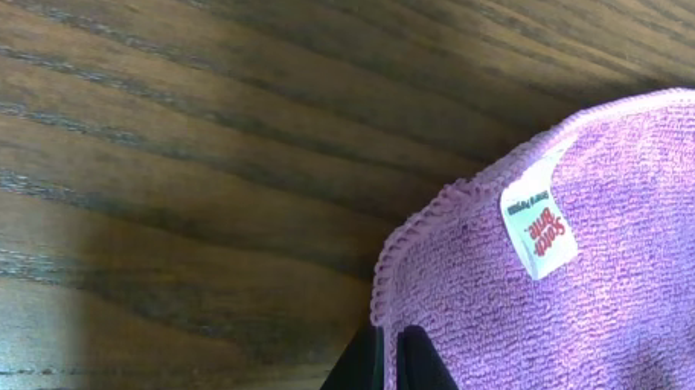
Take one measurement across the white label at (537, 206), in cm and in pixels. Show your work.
Actual span ≈ 3.1 cm
Edges: (536, 161), (540, 277)
Span in pixels = √((540 - 536)² + (277 - 161)²) = 116 px
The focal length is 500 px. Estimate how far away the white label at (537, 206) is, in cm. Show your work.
Distance from the camera = focal length · actual span / span in pixels = 500 · 3.1 / 116 = 13.4 cm
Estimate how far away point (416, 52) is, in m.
0.126
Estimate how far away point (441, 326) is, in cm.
11.9
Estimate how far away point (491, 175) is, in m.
0.125
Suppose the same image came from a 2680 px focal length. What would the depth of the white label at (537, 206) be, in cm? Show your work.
Distance from the camera = focal length · actual span / span in pixels = 2680 · 3.1 / 116 = 71.6 cm
